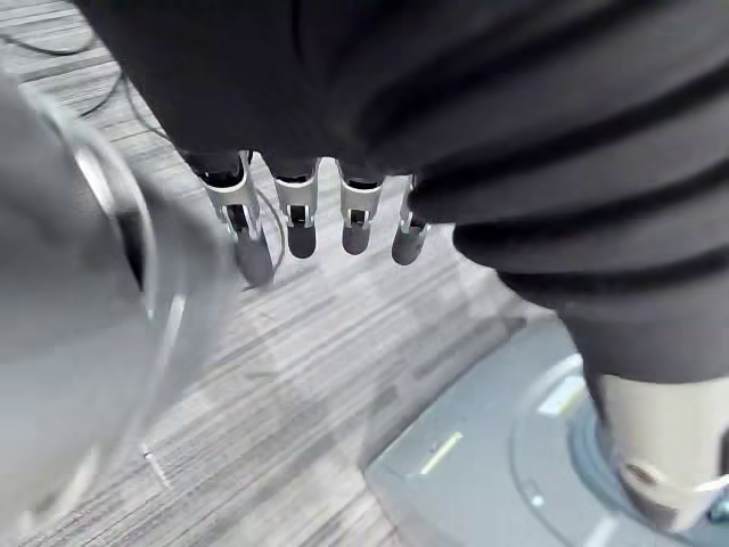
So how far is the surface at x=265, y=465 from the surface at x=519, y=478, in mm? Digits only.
398
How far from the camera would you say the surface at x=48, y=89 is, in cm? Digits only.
49.4
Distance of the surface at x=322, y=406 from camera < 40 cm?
Nope
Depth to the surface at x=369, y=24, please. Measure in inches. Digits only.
1.8
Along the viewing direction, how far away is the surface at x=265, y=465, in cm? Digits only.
57.8
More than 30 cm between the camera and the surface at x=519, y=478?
Yep
